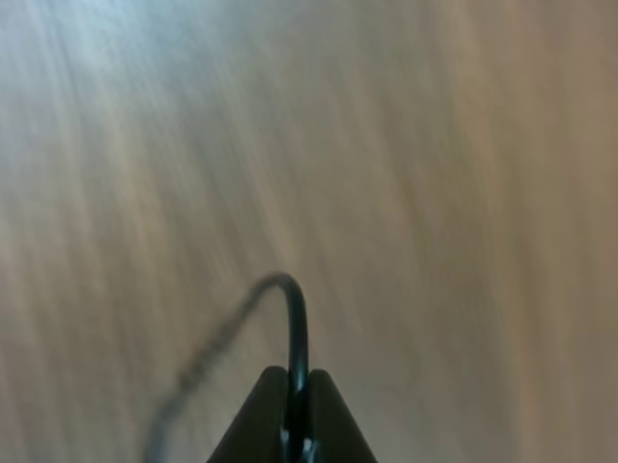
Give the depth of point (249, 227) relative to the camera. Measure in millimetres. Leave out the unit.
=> 182
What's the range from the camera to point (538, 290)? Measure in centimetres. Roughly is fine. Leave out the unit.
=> 24
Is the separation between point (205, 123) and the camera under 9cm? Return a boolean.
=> False
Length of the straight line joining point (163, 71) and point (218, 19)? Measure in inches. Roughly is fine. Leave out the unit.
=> 1
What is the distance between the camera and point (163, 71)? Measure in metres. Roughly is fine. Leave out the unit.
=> 0.16
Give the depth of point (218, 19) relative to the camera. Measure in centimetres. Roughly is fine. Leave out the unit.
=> 17
